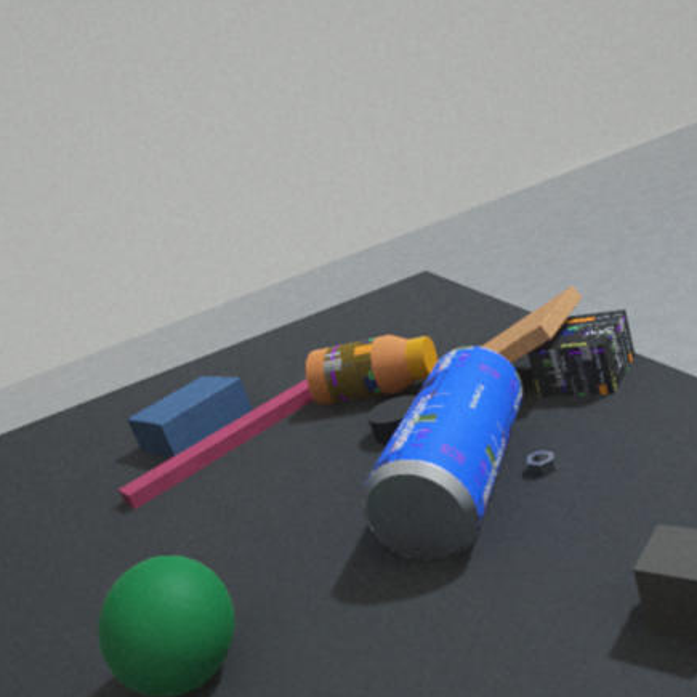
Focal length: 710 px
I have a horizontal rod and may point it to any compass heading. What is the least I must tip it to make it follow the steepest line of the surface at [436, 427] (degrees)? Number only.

17

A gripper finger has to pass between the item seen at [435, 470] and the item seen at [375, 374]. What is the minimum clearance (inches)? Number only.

2.6

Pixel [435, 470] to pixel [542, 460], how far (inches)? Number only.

3.7

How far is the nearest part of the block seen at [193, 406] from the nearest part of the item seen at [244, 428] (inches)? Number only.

0.9

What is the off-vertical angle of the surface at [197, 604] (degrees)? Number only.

27

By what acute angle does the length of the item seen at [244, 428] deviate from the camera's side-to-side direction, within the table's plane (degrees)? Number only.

40

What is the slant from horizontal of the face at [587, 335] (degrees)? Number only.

0

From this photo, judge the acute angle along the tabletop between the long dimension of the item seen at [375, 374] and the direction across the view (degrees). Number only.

19

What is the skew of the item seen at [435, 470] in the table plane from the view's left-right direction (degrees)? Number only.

69

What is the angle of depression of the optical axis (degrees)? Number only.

17

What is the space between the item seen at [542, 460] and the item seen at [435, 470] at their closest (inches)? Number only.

0.4

